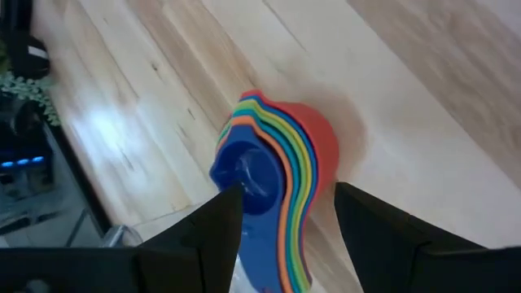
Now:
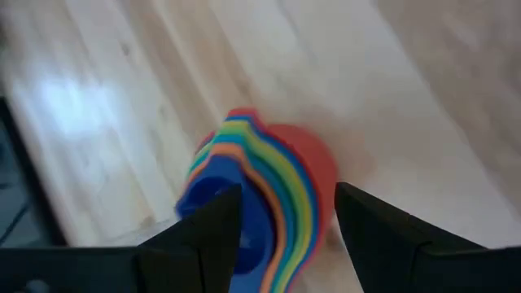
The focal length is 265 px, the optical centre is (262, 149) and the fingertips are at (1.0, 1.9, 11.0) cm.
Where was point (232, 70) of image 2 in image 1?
[240, 66]
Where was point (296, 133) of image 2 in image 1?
[297, 107]
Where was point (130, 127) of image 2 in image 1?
[164, 131]
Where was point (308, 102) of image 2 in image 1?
[304, 82]
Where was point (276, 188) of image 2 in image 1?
[281, 143]
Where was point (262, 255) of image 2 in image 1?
[275, 198]
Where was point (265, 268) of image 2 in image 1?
[279, 207]
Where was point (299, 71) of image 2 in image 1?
[294, 58]
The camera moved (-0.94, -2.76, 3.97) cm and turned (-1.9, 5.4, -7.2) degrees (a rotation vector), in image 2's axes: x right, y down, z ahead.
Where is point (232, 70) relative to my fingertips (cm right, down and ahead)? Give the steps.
Match in image 1: (240, 66)
Lens distortion: small
With the camera's turn undone = (240, 66) rotated by (1.9, -5.4, 7.2) degrees = (226, 52)
Disparity in y = 52 - 70 = -18 px
Pixels from centre = 52 - 149 = -97 px
Depth = (focal length · move down - pixels from centre · move ahead) / disparity = (265 · (-2.76) - (-97) · 3.97) / (-18) = (-731.4 - (-385.09)) / (-18) = -346.31 / (-18) = 19.2 cm
Right of the camera = (x - centre x) · depth / focal length = (232 - 262) · 19.2 / 265 = -2.2 cm
Down from the camera = (y - centre y) · depth / focal length = (70 - 149) · 19.2 / 265 = -5.7 cm
Offset = (right, down, depth) - fingertips = (-2.2, -5.7, 19.2) - (1.0, 1.9, 11.0) = (-3.2, -7.6, 8.2) cm
Between the fingers? no
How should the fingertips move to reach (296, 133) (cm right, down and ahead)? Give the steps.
Match in image 1: (297, 107)
Lens distortion: small
With the camera's turn undone = (297, 107) rotated by (1.9, -5.4, 7.2) degrees = (278, 102)
Disparity in y = 102 - 133 = -31 px
Pixels from centre = 102 - 149 = -47 px
Depth = (focal length · move down - pixels from centre · move ahead) / disparity = (265 · (-2.76) - (-47) · 3.97) / (-31) = (-731.4 - (-186.59)) / (-31) = -544.81 / (-31) = 17.6 cm
Right of the camera = (x - centre x) · depth / focal length = (296 - 262) · 17.6 / 265 = 2.3 cm
Down from the camera = (y - centre y) · depth / focal length = (133 - 149) · 17.6 / 265 = -1.1 cm
Offset = (right, down, depth) - fingertips = (2.3, -1.1, 17.6) - (1.0, 1.9, 11.0) = (1.3, -3.0, 6.6) cm
Between the fingers? no
